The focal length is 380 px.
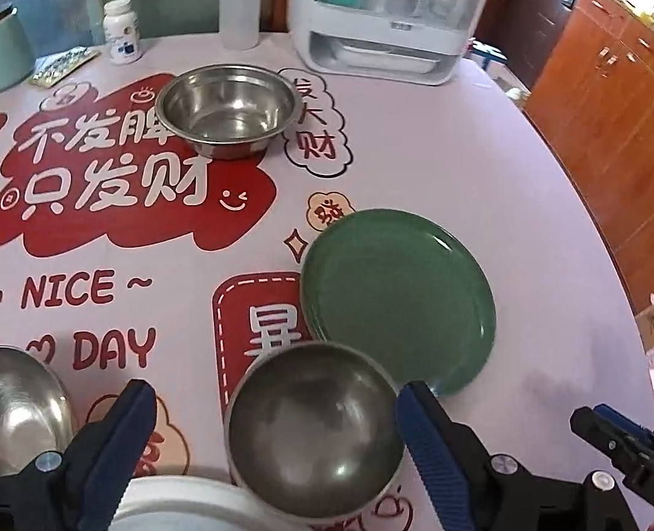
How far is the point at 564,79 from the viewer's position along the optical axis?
5.155 ft

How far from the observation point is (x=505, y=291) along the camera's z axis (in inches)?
14.20

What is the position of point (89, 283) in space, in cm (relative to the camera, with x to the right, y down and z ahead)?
(-20.0, 1.3, 27.6)

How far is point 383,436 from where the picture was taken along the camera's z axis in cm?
22.0

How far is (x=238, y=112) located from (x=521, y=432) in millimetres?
444

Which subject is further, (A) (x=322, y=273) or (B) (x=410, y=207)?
(B) (x=410, y=207)

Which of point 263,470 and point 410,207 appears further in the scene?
point 410,207

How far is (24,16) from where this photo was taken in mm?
390

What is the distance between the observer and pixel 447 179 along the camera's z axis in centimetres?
42.8

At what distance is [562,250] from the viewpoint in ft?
1.37

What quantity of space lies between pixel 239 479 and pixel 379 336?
161 mm

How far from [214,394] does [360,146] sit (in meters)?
0.31

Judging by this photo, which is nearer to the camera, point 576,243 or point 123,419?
point 123,419

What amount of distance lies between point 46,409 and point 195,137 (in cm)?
25.8

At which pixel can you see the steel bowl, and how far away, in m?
[315, 436], 0.224 m

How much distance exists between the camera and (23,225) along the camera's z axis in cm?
28.8

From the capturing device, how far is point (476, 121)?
521mm

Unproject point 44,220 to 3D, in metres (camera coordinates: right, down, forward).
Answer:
(-0.275, -0.050, 0.296)
